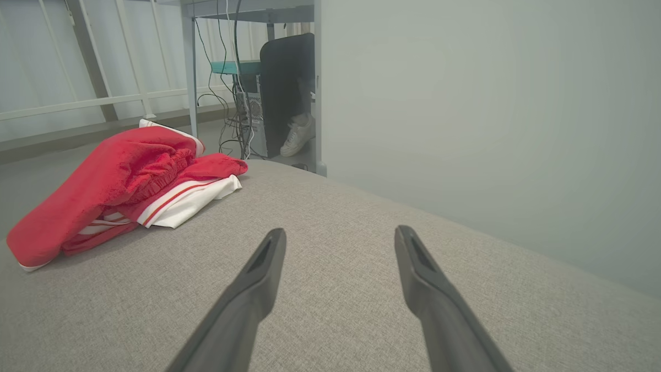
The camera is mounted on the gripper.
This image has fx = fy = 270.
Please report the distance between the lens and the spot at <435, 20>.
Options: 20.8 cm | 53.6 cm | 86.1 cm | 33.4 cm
53.6 cm
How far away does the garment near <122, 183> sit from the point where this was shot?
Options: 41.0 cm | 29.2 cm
29.2 cm
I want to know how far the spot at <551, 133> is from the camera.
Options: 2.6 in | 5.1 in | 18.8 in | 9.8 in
18.8 in
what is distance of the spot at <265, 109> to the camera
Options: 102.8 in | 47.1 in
47.1 in
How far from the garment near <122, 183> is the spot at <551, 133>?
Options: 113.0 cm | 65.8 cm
65.8 cm
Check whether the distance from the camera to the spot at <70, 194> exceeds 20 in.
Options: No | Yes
No
